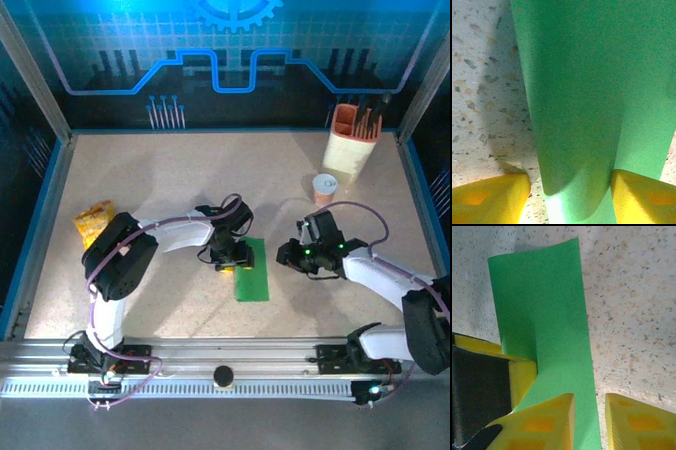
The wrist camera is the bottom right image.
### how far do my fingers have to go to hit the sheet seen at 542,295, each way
3.7cm to the left, 2.4cm up, 9.0cm forward

